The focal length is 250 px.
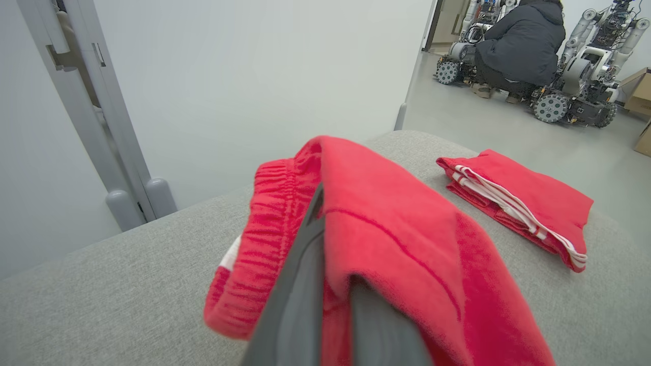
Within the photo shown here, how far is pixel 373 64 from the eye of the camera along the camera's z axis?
2.625ft

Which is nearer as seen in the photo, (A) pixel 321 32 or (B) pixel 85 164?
(B) pixel 85 164

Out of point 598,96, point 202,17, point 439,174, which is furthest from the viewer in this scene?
point 598,96

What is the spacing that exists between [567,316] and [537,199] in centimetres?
16.1

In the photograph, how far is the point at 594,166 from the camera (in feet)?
4.75

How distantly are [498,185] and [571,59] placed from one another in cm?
247.3

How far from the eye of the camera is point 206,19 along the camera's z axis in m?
0.43

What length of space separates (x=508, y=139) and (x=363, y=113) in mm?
1288

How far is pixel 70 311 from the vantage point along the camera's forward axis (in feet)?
0.59

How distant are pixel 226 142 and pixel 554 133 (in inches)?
89.16

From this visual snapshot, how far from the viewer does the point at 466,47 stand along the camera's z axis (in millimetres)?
2279

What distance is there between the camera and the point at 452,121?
1.76 metres

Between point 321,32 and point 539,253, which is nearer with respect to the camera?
point 539,253

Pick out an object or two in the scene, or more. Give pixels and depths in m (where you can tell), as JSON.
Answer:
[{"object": "person", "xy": [524, 41], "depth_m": 1.790}, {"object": "elastic waistband", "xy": [269, 204]}]

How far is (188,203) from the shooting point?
0.60m

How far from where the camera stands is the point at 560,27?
67.85 inches

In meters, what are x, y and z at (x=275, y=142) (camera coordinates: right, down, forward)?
(-0.137, -0.092, 0.686)

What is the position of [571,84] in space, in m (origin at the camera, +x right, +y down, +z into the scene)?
(1.941, -0.718, 1.863)
